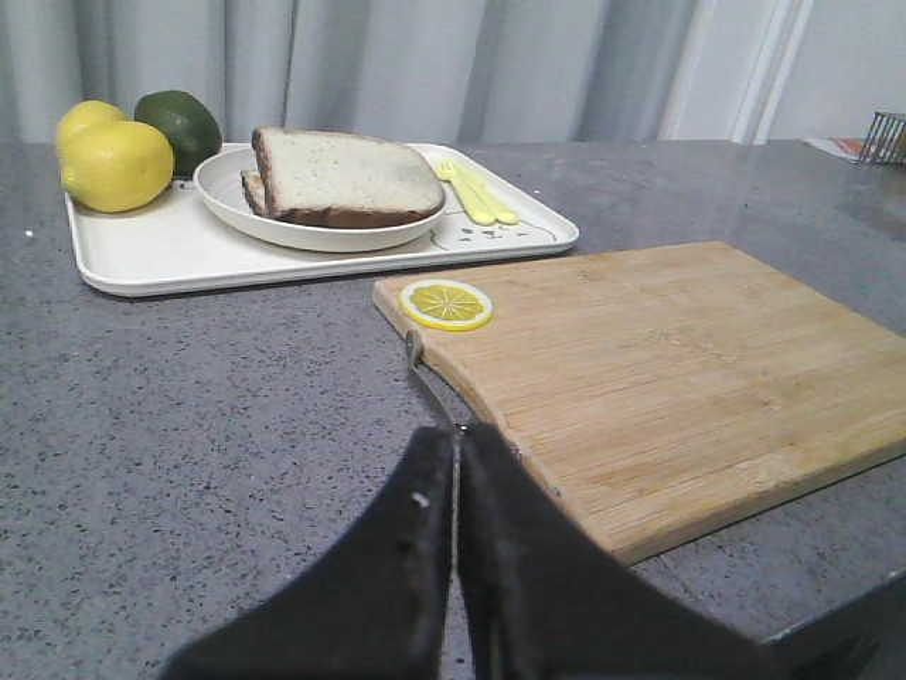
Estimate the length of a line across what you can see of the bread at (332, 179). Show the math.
Actual span ≈ 13.8 cm
Opposite edges: (260, 172), (442, 190)
Span in pixels = √((442 − 260)² + (190 − 172)²) = 183 px
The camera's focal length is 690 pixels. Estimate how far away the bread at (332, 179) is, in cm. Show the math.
Depth = focal length × actual span ÷ span in pixels = 690 × 13.8 ÷ 183 = 52.0 cm
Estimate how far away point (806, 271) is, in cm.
61.4
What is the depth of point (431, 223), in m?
0.519
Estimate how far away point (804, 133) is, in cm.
113.1
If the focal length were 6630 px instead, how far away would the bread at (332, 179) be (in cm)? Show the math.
Depth = focal length × actual span ÷ span in pixels = 6630 × 13.8 ÷ 183 = 500.0 cm
